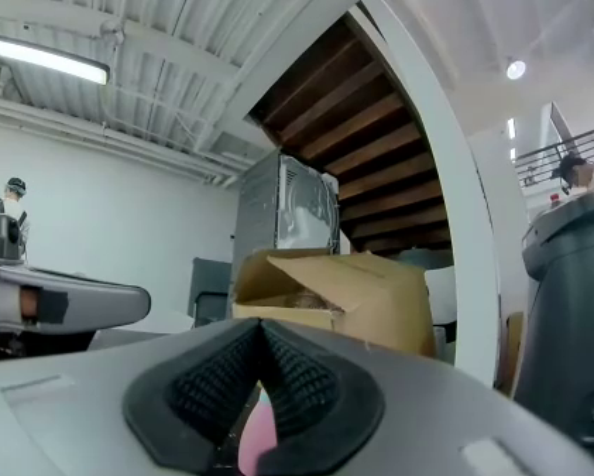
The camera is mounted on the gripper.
[request] whats closer to the camera pixel x=239, y=41 or pixel x=105, y=163
[reply] pixel x=239, y=41
[request] From the camera's point of view, which is nearer: pixel x=267, y=235 or pixel x=76, y=189?
[reply] pixel x=267, y=235
[request] In this photo, does pixel x=124, y=187 lie less than 1 m from the point the shot was taken from?
[reply] nope
[request] camera to pixel x=138, y=167 distance pls
[reply] around 2.15 m
[request] How far off is pixel x=76, y=189 from pixel x=138, y=167?
[reply] around 0.82 m
